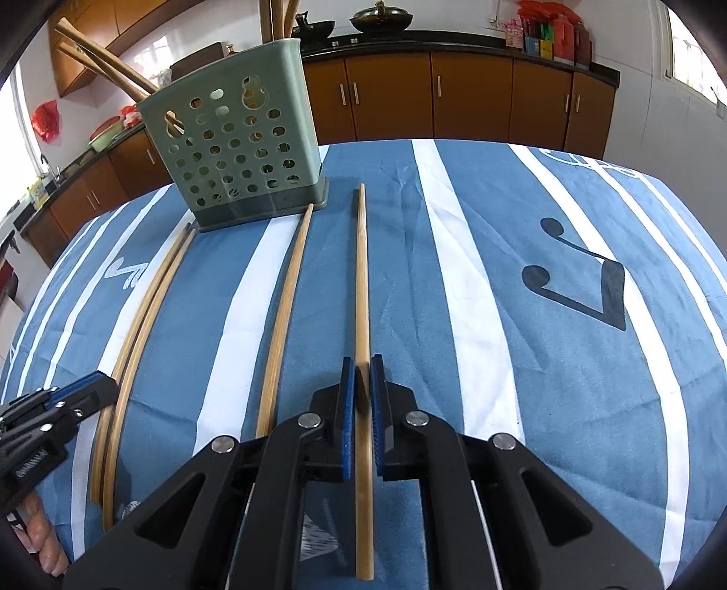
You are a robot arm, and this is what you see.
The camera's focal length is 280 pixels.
Question: Distance of point (173, 231) from the lens? Answer in m. Just the number.
Answer: 0.251

Question: Now determine: point (356, 516) or the bamboo chopstick seen at (361, 282), which is farther from the camera?
Answer: bamboo chopstick seen at (361, 282)

Question: Compute the norm of the vector from point (356, 516) to point (150, 231). Answer in m. Just the number.
Answer: 0.357

Question: the depth at the green perforated utensil holder seen at (241, 150)? Answer in m. Just the number.
Answer: 0.179

Question: How far back from the lens is point (507, 373)? Answer in m. Just the number.
Answer: 0.119

Question: Give me the depth of point (321, 258). Answer in m. Just the number.
Answer: 0.186

Question: Let me check the distance from the green perforated utensil holder seen at (241, 150) to the bamboo chopstick seen at (361, 282). Answer in m. Just the number.
Answer: 0.139

